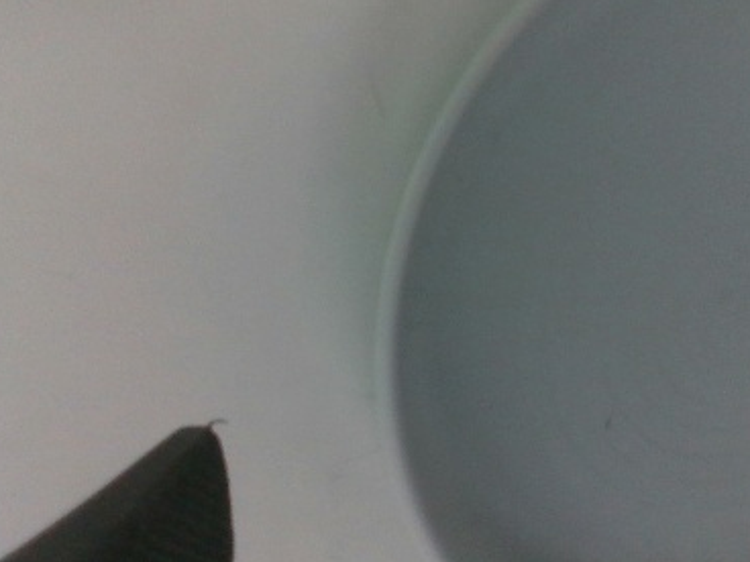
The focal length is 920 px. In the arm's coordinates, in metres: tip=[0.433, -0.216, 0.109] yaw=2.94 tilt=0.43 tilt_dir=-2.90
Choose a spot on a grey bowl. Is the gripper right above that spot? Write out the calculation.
Grey bowl: pixel (722, 273)
Going straight down, the gripper lands at: (346, 321)
Gap right in the image ≈ 0.094 m
Gap up in the image ≈ 0.000 m
Image right, in the arm's axes = (cos(yaw), sin(yaw)) = (cos(2.94), sin(2.94)) = (-0.980, 0.200)
Image up, in the arm's axes = (-sin(yaw), cos(yaw)) = (-0.200, -0.980)
Move = gap right × image right + gap up × image up = 0.094 × (-0.980, 0.200) + 0.000 × (-0.200, -0.980) = (-0.092, 0.019) m
Target = tip + move = (0.433, -0.216) + (-0.092, 0.019) = (0.341, -0.197) m
Length of the move = √((-0.092)² + 0.019²) = 0.094 m
Lined up (within 0.02 m)? 0.094 ≥ 0.02, so no
